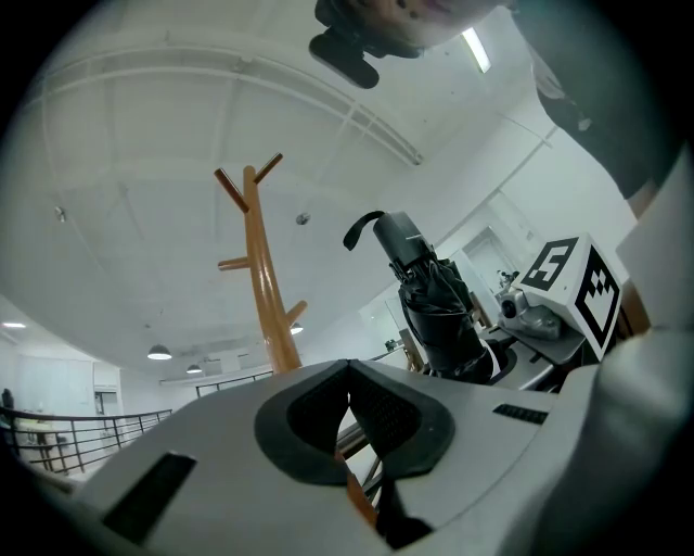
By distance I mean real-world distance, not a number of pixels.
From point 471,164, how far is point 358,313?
3.802 m

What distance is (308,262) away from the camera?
3699 millimetres

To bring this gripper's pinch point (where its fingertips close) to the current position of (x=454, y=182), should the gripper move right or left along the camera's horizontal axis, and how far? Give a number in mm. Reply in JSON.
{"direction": "right", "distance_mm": 1730}

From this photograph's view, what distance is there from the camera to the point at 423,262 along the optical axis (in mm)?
134

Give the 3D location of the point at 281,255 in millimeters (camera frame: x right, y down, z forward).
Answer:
(-1355, -476, 3193)

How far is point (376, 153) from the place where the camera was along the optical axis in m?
2.165

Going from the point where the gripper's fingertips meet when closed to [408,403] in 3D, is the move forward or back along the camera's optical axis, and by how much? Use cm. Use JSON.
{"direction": "back", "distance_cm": 5.3}

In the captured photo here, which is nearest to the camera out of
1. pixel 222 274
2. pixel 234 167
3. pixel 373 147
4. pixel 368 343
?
pixel 234 167

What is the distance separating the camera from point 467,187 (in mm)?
2044

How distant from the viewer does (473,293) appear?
209.9cm

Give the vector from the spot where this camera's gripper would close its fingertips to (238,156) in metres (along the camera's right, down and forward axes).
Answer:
(-1.338, -1.537, 1.383)

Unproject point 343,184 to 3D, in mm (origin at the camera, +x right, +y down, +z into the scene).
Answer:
(-73, -1551, 2452)

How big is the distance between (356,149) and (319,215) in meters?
1.257

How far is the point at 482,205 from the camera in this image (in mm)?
2028

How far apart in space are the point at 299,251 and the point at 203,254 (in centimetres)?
185.6

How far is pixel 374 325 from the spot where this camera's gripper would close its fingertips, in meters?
4.286

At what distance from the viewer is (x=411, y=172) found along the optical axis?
2599mm

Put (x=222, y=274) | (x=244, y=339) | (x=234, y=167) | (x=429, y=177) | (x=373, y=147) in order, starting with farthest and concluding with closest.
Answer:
(x=244, y=339) > (x=222, y=274) > (x=429, y=177) > (x=373, y=147) > (x=234, y=167)

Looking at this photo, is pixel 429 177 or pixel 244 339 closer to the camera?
pixel 429 177

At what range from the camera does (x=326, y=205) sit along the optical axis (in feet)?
8.833

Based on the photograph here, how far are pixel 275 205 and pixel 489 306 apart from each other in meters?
5.232

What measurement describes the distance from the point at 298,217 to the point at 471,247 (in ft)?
15.439

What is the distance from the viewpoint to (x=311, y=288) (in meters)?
4.585

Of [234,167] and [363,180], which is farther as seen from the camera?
[363,180]

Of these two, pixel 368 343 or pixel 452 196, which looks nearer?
pixel 452 196

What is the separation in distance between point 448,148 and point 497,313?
3.922 meters

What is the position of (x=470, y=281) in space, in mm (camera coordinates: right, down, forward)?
(3296, 75, 3816)
